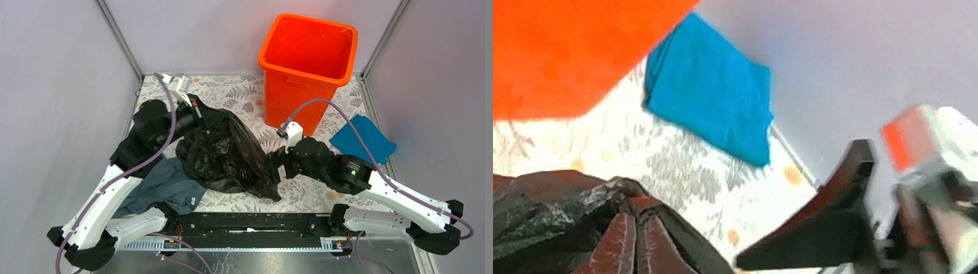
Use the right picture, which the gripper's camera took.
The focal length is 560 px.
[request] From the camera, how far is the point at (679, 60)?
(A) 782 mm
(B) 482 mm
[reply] (A) 782 mm
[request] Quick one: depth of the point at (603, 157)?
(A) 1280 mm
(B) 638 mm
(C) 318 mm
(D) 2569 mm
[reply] (B) 638 mm
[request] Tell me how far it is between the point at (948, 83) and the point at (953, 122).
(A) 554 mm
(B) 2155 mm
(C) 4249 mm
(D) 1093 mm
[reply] (A) 554 mm
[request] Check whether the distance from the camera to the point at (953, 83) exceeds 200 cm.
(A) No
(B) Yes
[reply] (A) No
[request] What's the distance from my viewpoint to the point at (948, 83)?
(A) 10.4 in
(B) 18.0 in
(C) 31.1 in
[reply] (C) 31.1 in
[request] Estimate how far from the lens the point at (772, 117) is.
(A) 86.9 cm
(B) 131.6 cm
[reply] (A) 86.9 cm
